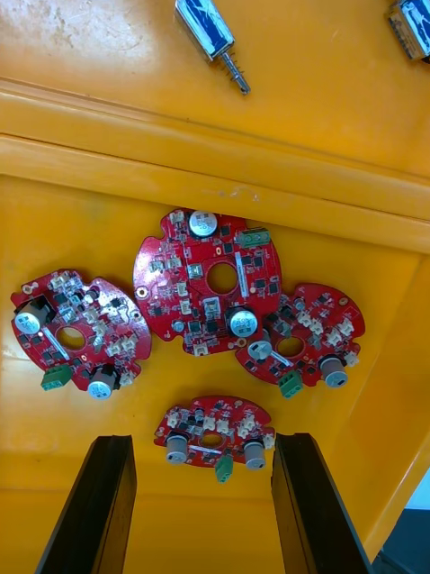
**Question:** Could you figure out which of the point at (381, 159) and the point at (81, 17) is farther away? Answer in JSON.
**Answer:** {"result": "point at (381, 159)"}

**Question:** If you measured straight from the point at (281, 408) to the point at (381, 159) with a ruler, what would you get in inches? Answer in JSON.
**Answer:** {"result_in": 7.8}

**Question:** The point at (281, 408) is how far from the camera in inches? Answer in JSON.
**Answer:** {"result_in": 11.5}

**Question:** depth of the point at (275, 123)
Give it in inches. Answer in JSON.
**Answer:** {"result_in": 7.9}

**Question:** camera to the point at (307, 145) distance pls
Give it in inches. Answer in JSON.
**Answer:** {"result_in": 8.2}

**Question:** For the point at (258, 13) and the point at (209, 509), whose distance to the camera is larger? Answer in JSON.
**Answer:** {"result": "point at (209, 509)"}

**Question:** I'm wondering how far the point at (209, 509) is from the point at (81, 17). Give it in inches. Answer in JSON.
**Answer:** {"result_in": 14.7}

